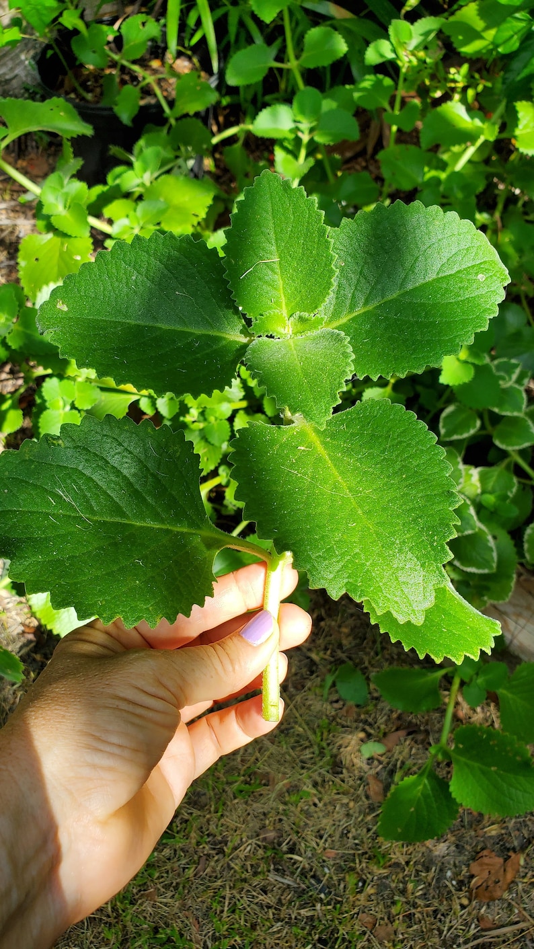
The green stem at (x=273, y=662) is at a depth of 0.459 metres.
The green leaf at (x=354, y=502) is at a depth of 0.379 metres.
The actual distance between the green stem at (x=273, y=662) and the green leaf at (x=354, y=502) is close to 0.111 metres.
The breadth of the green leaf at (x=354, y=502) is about 0.090 metres.
